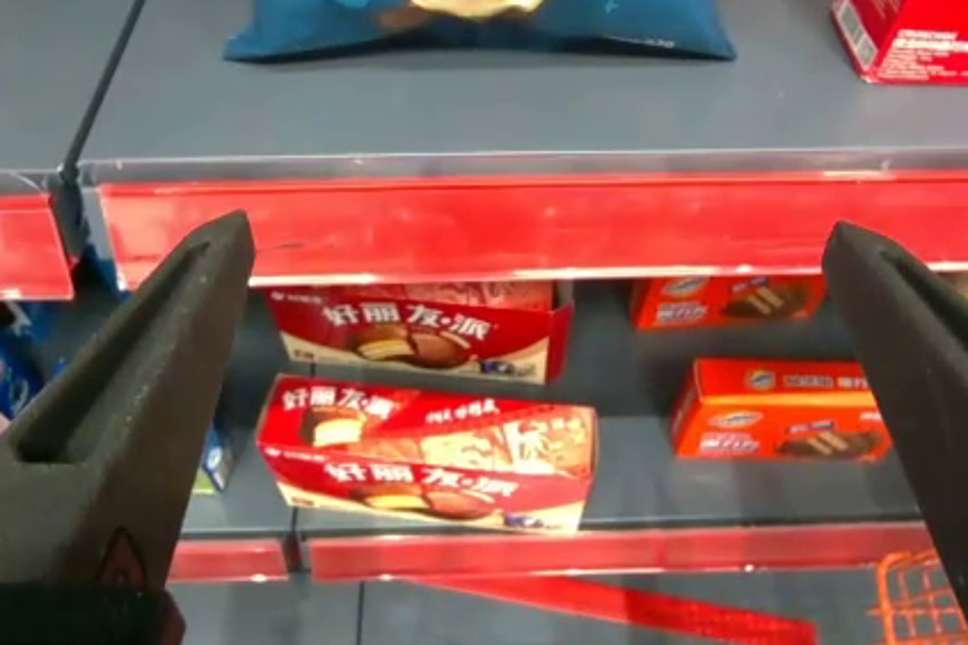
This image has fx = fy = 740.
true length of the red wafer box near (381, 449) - 25 cm
